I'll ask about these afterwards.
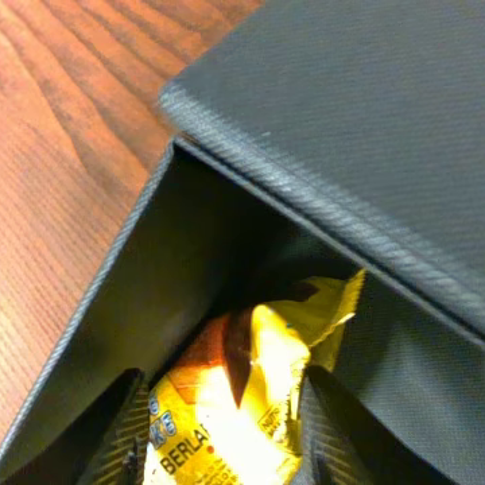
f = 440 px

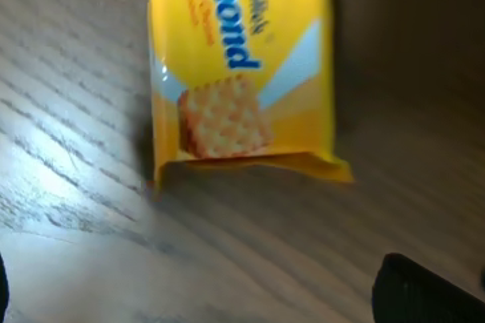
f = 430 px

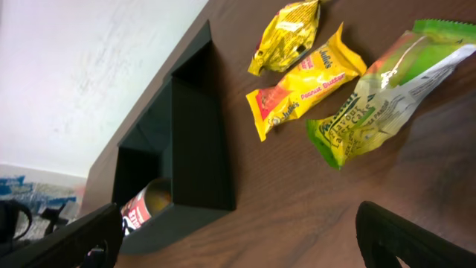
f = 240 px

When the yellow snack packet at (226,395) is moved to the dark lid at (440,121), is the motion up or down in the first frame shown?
up
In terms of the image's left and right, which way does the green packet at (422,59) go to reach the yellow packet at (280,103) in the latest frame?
left
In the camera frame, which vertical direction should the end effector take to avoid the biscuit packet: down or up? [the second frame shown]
down
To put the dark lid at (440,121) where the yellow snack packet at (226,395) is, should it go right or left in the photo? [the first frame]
left
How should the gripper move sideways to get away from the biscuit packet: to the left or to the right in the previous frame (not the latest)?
left
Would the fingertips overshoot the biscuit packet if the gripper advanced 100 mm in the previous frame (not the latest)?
yes
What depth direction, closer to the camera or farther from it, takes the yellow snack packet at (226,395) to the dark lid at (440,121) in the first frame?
closer
